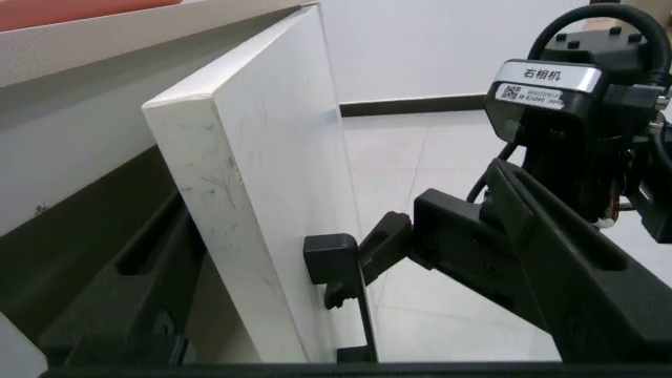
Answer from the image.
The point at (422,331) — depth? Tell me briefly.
That's 0.85 m.
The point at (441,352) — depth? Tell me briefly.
That's 0.80 m.
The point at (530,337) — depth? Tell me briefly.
That's 0.77 m.
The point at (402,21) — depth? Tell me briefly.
That's 1.57 m.
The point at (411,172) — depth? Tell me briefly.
That's 1.44 m.
